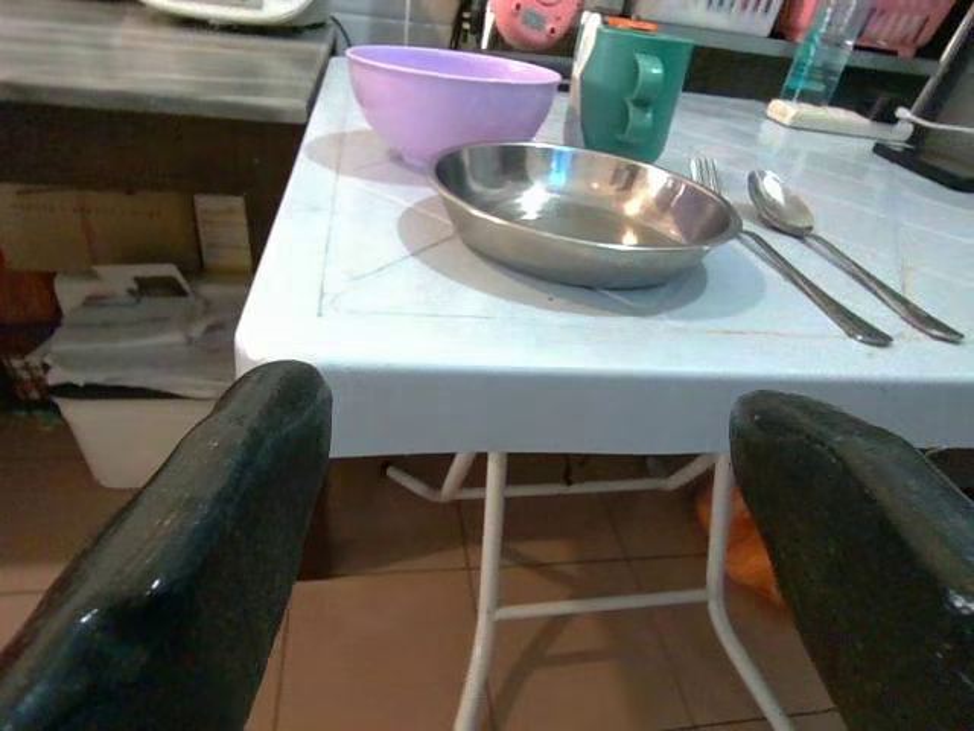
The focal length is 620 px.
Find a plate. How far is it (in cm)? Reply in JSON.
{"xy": [585, 213], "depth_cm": 36.6}
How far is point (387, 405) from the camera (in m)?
0.223
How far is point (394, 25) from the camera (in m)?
1.135
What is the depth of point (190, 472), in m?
0.066
